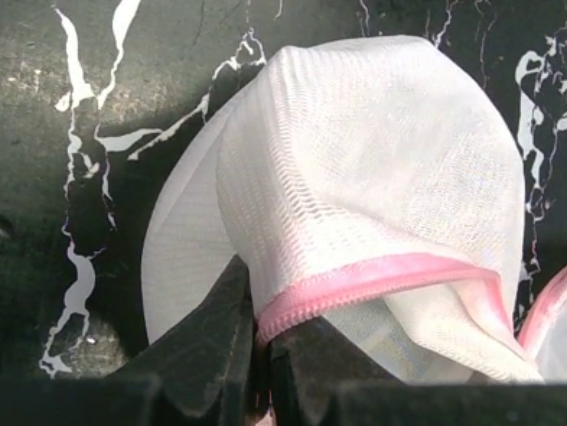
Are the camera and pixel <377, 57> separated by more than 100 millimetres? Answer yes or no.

yes

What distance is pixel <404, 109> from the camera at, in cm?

17.1 centimetres.

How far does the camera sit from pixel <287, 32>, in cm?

Estimated at 23.5 centimetres.

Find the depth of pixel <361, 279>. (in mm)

111 millimetres, roughly.

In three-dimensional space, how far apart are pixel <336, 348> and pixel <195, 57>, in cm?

15.2 centimetres or so.

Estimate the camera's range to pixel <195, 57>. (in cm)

21.8 centimetres, roughly.

